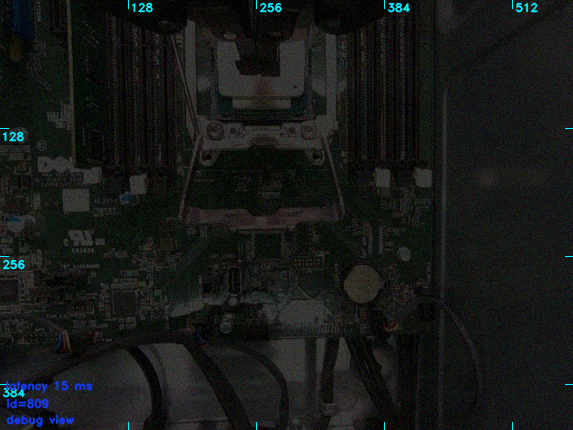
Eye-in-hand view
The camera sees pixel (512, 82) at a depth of 13 centimeters.
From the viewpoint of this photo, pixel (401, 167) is 17 centimeters away.
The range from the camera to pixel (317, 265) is 19 centimeters.
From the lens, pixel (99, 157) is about 16 centimeters away.
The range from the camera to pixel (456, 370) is 17 centimeters.
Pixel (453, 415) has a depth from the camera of 17 centimeters.
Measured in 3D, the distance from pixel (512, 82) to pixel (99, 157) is 18 centimeters.
